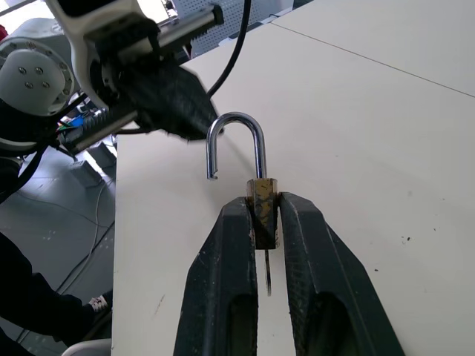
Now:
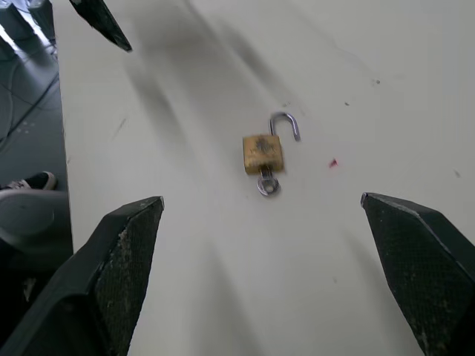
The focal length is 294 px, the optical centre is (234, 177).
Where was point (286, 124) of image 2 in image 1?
hidden
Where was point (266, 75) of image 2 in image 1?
hidden
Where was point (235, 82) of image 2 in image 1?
hidden
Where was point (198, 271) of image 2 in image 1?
out of view
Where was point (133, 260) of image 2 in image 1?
on the gripper
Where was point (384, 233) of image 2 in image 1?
on the gripper
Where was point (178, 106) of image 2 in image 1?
hidden
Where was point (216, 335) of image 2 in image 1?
out of view
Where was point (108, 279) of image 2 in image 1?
on the gripper
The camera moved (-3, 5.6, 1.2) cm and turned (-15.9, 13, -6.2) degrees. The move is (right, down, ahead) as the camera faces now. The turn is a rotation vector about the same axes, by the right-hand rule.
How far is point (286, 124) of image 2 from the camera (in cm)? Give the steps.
Match in image 1: hidden, so can't triangulate
Depth ≈ 20.2 cm
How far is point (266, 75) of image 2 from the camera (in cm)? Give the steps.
Match in image 1: hidden, so can't triangulate
Depth ≈ 23.2 cm
